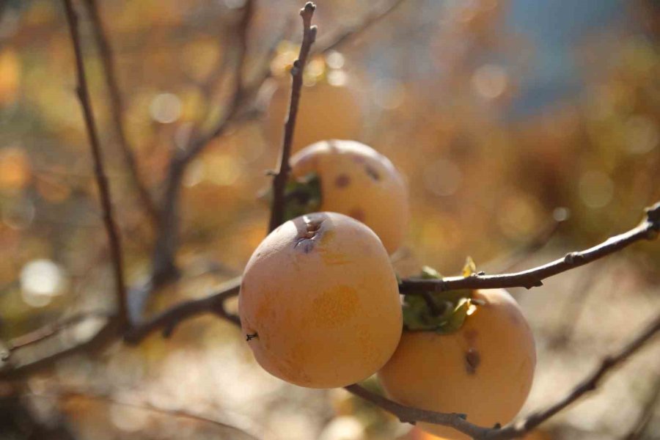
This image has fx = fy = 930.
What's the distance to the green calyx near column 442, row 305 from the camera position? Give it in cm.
39.8 centimetres
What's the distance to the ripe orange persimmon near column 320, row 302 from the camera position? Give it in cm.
34.7 centimetres
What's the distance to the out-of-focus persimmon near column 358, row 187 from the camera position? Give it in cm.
42.8 centimetres
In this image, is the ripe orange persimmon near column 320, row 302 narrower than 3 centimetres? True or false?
false
